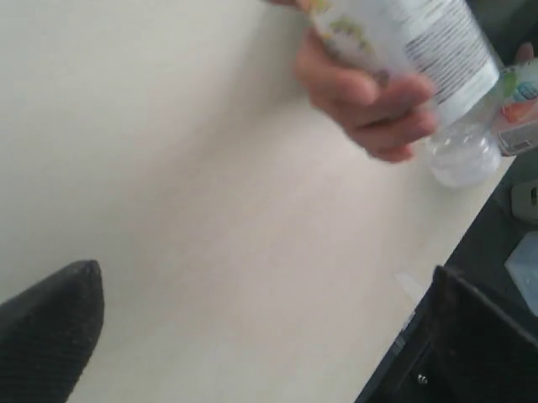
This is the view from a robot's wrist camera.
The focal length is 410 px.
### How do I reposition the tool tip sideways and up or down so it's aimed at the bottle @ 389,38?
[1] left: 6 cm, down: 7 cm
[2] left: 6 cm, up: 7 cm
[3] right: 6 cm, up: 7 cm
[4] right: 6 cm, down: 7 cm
3

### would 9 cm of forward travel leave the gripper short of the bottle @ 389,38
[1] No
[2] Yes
2

